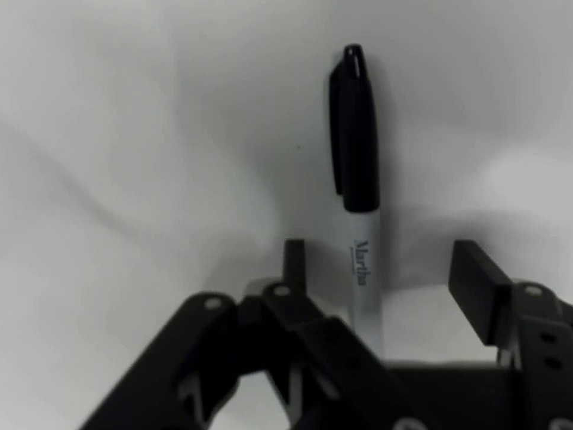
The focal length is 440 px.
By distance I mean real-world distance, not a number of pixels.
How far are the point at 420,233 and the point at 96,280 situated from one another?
5.34 inches

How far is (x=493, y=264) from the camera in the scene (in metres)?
0.141

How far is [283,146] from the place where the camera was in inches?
6.43

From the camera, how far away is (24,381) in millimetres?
207

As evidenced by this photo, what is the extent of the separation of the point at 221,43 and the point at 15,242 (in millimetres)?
115

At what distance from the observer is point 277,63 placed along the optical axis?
5.98 inches

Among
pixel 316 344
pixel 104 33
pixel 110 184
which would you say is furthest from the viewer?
pixel 110 184

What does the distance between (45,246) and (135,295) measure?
4.0 centimetres

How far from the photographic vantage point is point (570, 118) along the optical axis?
0.516ft

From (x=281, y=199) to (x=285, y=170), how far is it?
12 millimetres

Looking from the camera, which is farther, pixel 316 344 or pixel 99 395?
pixel 99 395

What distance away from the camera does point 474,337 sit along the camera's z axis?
19.4 cm

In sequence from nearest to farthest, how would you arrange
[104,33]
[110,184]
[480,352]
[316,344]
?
[316,344] < [104,33] < [110,184] < [480,352]

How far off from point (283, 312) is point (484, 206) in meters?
0.102

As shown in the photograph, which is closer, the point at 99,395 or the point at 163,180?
the point at 163,180

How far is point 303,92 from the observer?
156 millimetres

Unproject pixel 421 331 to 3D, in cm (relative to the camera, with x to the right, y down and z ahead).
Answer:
(6.0, 5.2, 19.3)

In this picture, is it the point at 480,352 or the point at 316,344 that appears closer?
the point at 316,344

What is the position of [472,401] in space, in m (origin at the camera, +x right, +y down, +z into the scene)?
(0.036, 0.036, 0.085)

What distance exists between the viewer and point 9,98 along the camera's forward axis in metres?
0.158

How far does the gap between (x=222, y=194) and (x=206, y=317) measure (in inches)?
2.72

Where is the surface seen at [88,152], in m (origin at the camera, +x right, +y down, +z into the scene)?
(-0.074, -0.023, 0.165)

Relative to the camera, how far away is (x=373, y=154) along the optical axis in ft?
0.502
